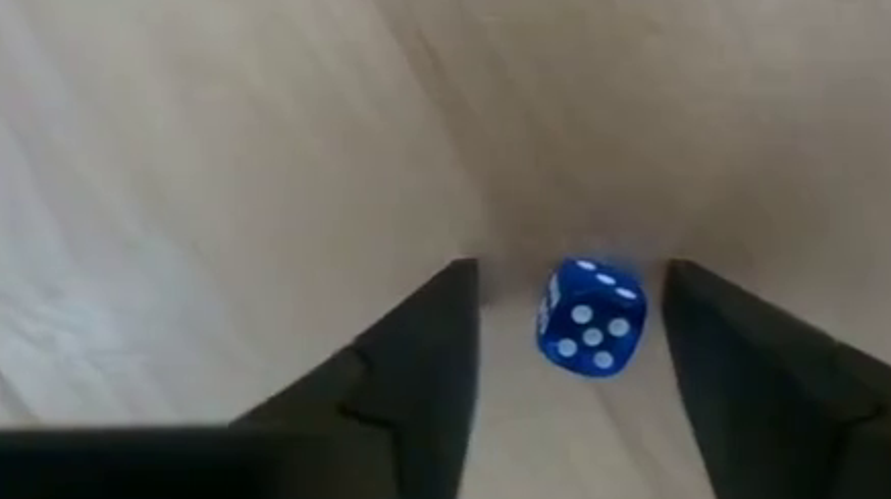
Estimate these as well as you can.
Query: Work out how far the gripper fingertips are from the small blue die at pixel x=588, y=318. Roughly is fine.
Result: About 1 centimeter
